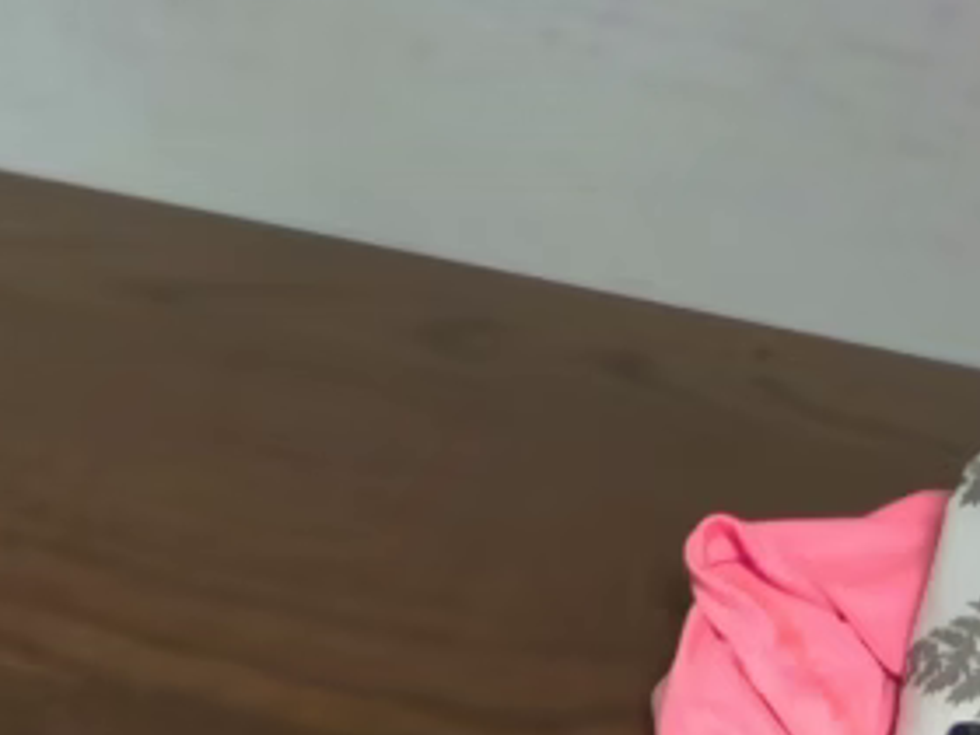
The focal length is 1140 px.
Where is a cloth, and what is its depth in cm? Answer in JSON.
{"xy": [775, 698], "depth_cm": 31.8}
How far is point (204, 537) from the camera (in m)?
0.388
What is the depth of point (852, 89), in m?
0.553
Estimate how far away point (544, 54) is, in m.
0.561
